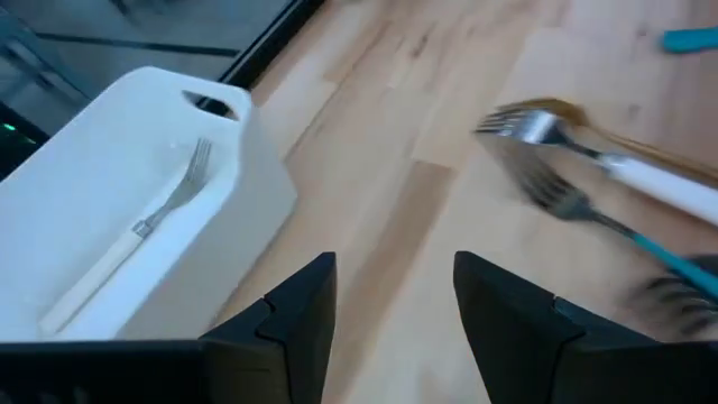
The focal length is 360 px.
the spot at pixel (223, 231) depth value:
200 millimetres
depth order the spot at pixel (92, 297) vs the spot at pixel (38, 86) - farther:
the spot at pixel (38, 86)
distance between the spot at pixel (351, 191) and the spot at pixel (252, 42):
211 millimetres
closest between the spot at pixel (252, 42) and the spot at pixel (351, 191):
the spot at pixel (351, 191)
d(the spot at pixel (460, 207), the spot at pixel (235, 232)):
132 millimetres
